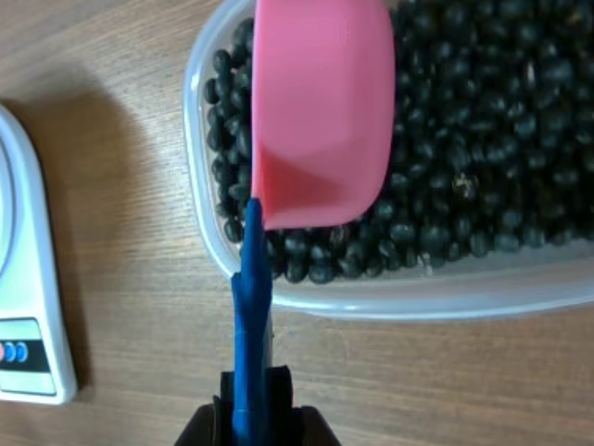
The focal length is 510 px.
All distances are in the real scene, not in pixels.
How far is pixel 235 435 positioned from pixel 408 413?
17.7 centimetres

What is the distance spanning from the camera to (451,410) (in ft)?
0.741

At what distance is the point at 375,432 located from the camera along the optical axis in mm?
242

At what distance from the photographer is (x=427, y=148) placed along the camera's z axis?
0.637 ft

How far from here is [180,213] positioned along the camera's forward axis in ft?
0.943

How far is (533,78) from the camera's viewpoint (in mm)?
180

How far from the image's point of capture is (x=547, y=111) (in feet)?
0.580

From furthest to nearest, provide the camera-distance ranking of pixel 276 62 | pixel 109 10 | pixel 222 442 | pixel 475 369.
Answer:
pixel 109 10 > pixel 475 369 > pixel 276 62 > pixel 222 442

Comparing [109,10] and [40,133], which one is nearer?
[109,10]

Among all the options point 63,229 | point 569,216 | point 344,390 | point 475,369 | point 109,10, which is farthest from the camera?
point 63,229

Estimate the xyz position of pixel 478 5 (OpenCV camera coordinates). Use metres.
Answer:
(0.061, -0.073, 0.179)

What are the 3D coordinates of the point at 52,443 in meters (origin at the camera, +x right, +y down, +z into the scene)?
(-0.178, 0.161, 0.353)

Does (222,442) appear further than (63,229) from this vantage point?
No

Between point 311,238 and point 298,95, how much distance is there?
69 millimetres

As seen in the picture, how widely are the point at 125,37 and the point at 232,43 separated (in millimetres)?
147

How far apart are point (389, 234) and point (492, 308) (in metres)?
0.049

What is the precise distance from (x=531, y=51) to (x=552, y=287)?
8.6 cm

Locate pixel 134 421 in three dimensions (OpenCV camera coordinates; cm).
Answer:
(-10.4, 12.7, 31.4)

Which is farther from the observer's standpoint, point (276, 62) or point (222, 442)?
point (276, 62)

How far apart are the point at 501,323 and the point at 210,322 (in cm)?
15.0

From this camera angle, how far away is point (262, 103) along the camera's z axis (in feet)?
0.414

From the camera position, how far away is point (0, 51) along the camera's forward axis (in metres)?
0.353

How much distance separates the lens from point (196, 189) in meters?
0.188
